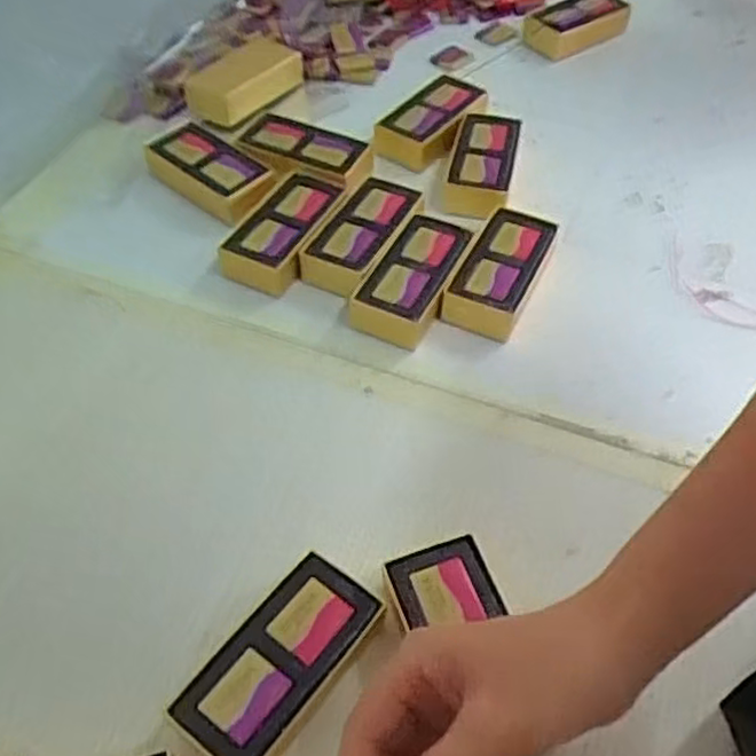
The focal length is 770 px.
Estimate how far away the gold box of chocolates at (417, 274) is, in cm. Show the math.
Edge pixels: (434, 217), (377, 339)
Physical size ≈ 10.4 cm
Size in the image = √((434 − 377)² + (339 − 217)²) = 135 px
Depth = focal length × physical size / size in the image = 770 × 10.4 / 135 = 59.3 cm
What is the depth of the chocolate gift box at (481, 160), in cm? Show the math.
Edge pixels: (492, 114), (468, 217)
Physical size ≈ 9.4 cm
Size in the image = √((492 − 468)² + (217 − 114)²) = 106 px
Depth = focal length × physical size / size in the image = 770 × 9.4 / 106 = 68.3 cm
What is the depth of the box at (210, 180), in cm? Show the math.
Edge pixels: (158, 136), (257, 202)
Physical size ≈ 10.5 cm
Size in the image = √((257 − 158)² + (202 − 136)²) = 119 px
Depth = focal length × physical size / size in the image = 770 × 10.5 / 119 = 67.9 cm
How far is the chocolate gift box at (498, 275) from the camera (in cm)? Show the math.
Edge pixels: (526, 213), (467, 331)
Physical size ≈ 10.4 cm
Size in the image = √((526 − 467)² + (331 − 213)²) = 132 px
Depth = focal length × physical size / size in the image = 770 × 10.4 / 132 = 60.7 cm
